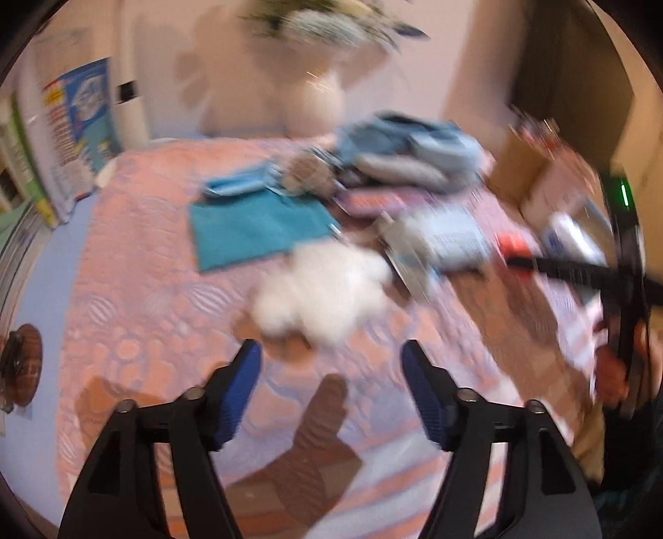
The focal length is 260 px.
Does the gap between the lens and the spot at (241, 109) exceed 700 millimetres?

No

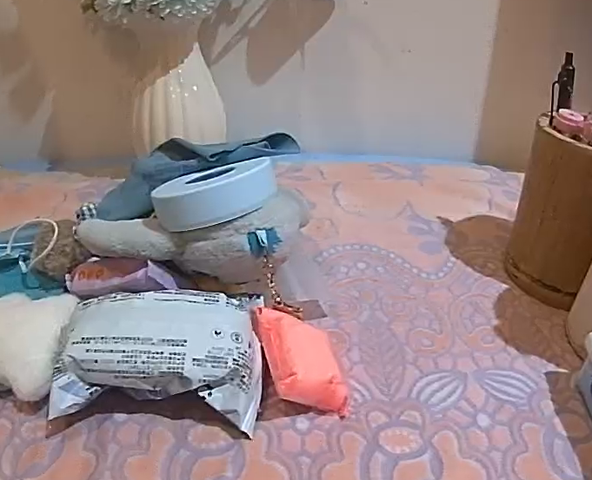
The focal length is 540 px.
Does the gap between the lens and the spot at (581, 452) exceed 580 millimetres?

No

